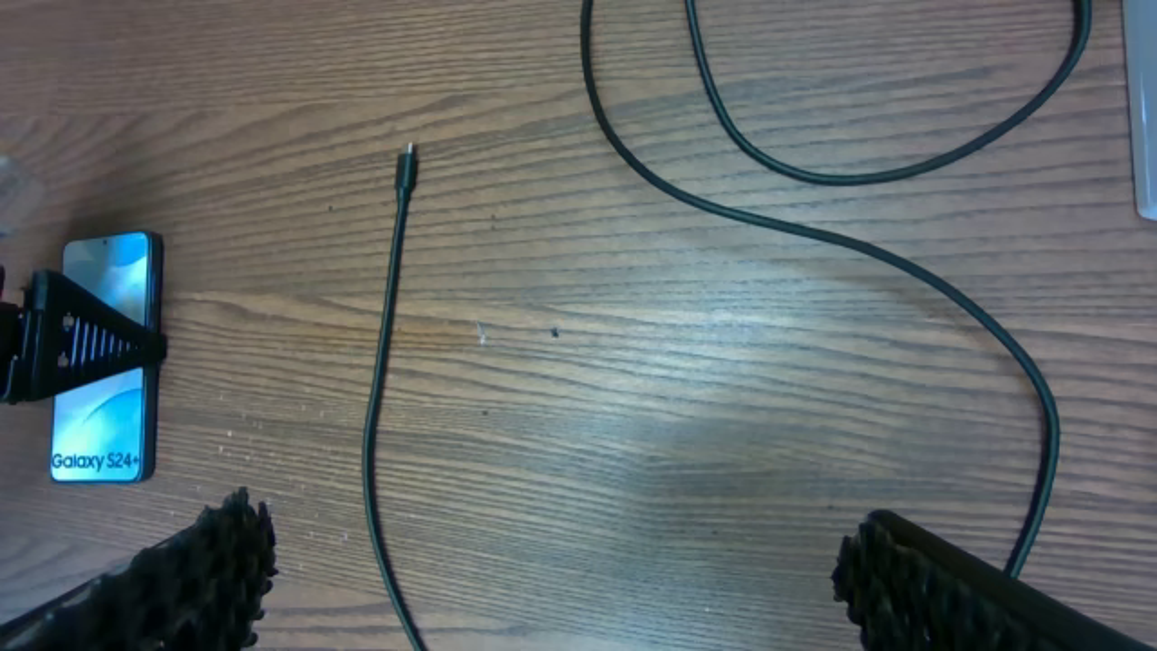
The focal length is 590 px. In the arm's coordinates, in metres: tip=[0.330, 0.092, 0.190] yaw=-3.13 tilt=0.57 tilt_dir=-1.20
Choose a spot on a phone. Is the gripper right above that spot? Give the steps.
Phone: pixel (105, 413)
Spot straight below the gripper: (663, 433)
Error right in the picture ≈ -0.342 m
Error up in the picture ≈ 0.003 m
Picture right, in the arm's axes = (cos(yaw), sin(yaw)) = (cos(-3.13), sin(-3.13)) = (-1.000, -0.012)
Picture up, in the arm's axes = (-sin(yaw), cos(yaw)) = (0.012, -1.000)
Move = error right * picture right + error up * picture up = -0.342 * (-1.000, -0.012) + 0.003 * (0.012, -1.000) = (0.342, 0.001) m
Goal = tip + move = (0.330, 0.092) + (0.342, 0.001) = (0.672, 0.093) m
Distance to move = sqrt(0.342^2 + 0.001^2) = 0.342 m
Lined up (within 0.02 m)? 0.342 >= 0.02, so no
